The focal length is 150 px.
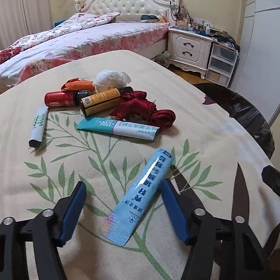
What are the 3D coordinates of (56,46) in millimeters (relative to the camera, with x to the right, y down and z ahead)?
(-417, -499, 557)

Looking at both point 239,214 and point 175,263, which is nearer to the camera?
point 175,263

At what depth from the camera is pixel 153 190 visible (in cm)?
11.4

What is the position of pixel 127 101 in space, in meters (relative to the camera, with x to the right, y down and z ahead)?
(-0.013, -0.044, 0.163)

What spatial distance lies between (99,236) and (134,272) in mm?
41

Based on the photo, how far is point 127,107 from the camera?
0.519 feet

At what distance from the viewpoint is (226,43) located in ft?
3.938

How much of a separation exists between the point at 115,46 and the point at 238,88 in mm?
1115

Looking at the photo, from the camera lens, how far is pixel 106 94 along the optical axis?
0.570 ft

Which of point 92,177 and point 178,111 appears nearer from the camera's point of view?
point 92,177

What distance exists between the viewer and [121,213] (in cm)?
10.4

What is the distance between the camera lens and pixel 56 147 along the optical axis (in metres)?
0.146

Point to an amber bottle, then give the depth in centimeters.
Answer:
(101, 101), 17.0 centimeters

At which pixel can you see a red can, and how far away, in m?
[59,98], 0.180 m

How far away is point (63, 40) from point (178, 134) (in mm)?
967

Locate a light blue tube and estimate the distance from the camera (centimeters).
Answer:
(142, 197), 11.0 centimeters

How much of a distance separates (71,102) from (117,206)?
150 millimetres

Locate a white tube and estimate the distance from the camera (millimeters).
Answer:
[38,127], 149 millimeters

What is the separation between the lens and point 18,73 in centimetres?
41.4

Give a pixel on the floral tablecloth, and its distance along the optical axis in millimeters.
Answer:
(1, 153), 135 millimeters

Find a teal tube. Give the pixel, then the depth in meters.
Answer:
(118, 128), 0.151 meters

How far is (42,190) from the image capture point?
0.111 metres

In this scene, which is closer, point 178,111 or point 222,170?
point 222,170
